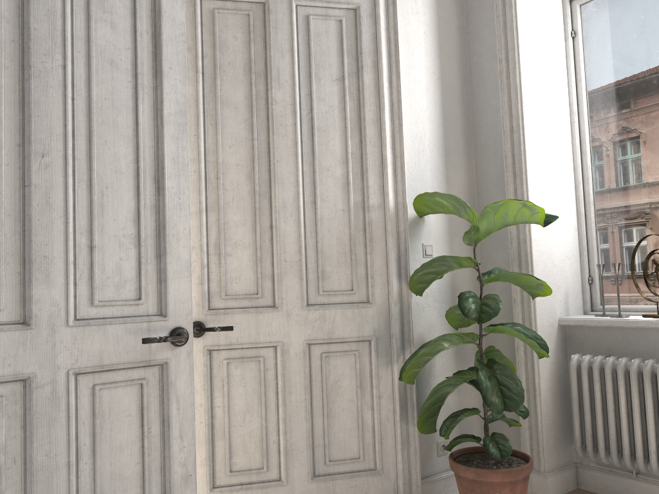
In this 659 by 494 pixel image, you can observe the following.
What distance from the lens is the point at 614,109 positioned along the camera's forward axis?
10.7ft

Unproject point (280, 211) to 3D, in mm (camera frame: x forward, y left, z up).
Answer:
(2894, 250, 203)

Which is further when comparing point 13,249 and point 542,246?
point 542,246

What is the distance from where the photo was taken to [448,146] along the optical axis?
333 cm

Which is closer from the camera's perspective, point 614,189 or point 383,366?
point 383,366

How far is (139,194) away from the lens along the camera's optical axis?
229cm

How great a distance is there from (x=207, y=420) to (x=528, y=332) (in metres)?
1.61

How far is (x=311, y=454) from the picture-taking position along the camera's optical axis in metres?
2.86

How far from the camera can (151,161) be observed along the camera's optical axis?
234cm

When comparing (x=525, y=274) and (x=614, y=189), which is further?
(x=614, y=189)

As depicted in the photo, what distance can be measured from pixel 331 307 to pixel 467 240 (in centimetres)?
76

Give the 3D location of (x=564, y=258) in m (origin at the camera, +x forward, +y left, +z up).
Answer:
(3.28, -1.35, -0.04)

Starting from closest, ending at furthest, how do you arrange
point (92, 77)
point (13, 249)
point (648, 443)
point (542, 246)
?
point (13, 249) < point (92, 77) < point (648, 443) < point (542, 246)

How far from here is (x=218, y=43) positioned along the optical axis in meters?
2.91

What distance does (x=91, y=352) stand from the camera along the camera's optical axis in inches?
83.7

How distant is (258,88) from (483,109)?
1.36 m

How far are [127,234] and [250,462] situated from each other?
1290mm

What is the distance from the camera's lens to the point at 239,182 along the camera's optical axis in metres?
2.88

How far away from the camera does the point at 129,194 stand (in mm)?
2273

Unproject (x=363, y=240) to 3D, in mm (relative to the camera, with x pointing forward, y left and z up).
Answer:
(2996, -181, 58)

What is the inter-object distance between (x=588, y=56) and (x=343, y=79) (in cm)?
152

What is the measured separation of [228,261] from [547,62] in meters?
2.19

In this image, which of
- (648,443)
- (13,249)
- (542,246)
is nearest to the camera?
(13,249)
